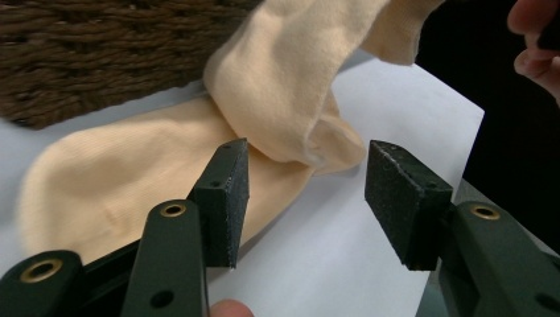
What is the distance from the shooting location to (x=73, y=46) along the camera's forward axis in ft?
0.382

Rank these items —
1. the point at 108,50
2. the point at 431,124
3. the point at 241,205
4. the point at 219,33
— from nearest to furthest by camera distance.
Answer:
the point at 241,205, the point at 108,50, the point at 219,33, the point at 431,124

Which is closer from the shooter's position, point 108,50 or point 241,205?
point 241,205

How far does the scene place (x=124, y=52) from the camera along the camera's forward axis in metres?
0.135

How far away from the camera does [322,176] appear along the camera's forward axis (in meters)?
0.172

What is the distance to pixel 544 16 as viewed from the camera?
0.125m

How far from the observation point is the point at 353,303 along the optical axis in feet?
0.412

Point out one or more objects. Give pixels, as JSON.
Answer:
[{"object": "sock", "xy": [284, 86]}]

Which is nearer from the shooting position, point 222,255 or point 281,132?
point 222,255

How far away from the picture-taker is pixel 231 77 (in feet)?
0.463

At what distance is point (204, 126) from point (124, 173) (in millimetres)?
44

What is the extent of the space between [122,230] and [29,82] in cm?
7.3

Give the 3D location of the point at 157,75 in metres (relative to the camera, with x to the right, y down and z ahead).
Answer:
(-0.067, -0.045, 0.157)

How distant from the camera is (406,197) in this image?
7.6cm

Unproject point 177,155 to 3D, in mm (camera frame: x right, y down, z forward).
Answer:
(-44, -1, 124)

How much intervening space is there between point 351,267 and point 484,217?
8.4 centimetres

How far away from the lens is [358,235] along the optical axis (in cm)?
15.2

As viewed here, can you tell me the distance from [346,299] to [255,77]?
110mm
